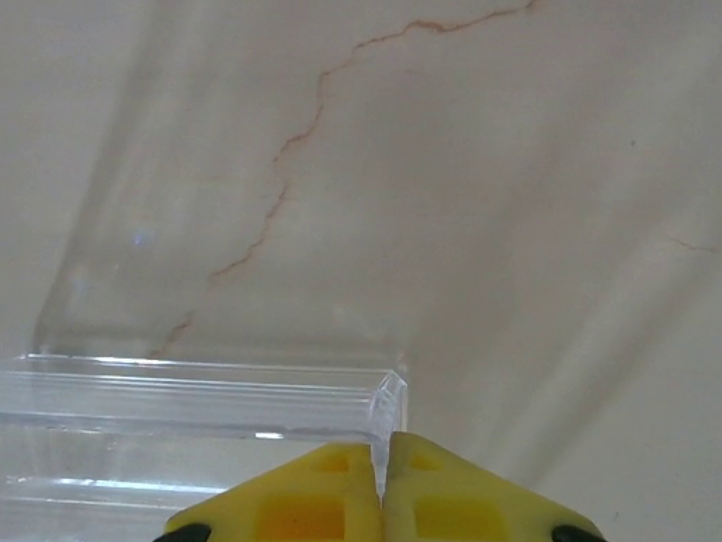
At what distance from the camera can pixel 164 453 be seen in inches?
6.33

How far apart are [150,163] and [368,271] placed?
2.36 inches

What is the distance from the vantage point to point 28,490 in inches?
6.84

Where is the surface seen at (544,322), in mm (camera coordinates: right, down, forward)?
(46, 13, 137)

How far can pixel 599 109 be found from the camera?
0.123 m

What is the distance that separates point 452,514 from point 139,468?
0.124 metres

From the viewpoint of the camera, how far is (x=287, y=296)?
14.1 centimetres

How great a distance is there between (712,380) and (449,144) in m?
0.090

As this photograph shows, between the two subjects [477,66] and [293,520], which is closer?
[293,520]

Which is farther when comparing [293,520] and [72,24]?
[72,24]

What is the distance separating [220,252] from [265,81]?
0.142 ft

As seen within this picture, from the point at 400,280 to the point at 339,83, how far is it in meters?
0.049

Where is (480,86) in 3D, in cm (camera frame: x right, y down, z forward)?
(2.7, -4.2, 12.5)

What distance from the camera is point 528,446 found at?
0.477 feet

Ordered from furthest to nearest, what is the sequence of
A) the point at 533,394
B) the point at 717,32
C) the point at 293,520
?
the point at 533,394 > the point at 717,32 > the point at 293,520

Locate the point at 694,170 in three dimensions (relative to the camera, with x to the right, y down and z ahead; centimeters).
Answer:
(7.7, -2.3, 12.5)

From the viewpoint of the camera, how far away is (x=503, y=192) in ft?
0.426

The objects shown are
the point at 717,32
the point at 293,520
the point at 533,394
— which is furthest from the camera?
the point at 533,394

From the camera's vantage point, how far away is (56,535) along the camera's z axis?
0.563 ft

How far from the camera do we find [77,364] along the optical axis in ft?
0.498

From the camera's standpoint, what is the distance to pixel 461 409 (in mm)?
144

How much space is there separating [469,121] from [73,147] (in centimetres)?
9.7

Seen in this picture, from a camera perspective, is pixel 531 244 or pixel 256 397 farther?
pixel 256 397
